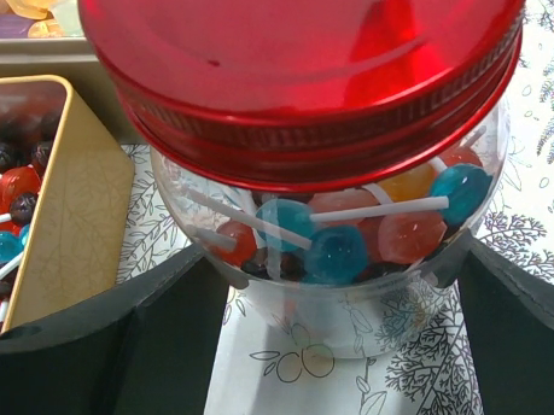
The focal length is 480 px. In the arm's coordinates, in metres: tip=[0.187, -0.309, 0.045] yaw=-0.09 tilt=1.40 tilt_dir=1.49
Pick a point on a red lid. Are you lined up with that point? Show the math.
Red lid: pixel (302, 41)
Where the gripper would land if lowered straight down: (343, 244)
Error right in the picture ≈ 0.000 m
Error up in the picture ≈ -0.019 m, ignoring height (the point only appears above the landing spot because of the viewpoint)
Picture right, in the arm's axes = (cos(yaw), sin(yaw)) = (cos(-0.09), sin(-0.09)) = (0.996, -0.090)
Picture up, in the arm's axes = (-sin(yaw), cos(yaw)) = (0.090, 0.996)
Move = error right × picture right + error up × picture up = 0.000 × (0.996, -0.090) + (-0.019) × (0.090, 0.996) = (-0.002, -0.019) m
Target = tip + move = (0.187, -0.309) + (-0.002, -0.019) = (0.185, -0.328) m
Length of the move = √((-0.002)² + (-0.019)²) = 0.019 m
Lined up (within 0.02 m)? 0.019 < 0.02, so yes
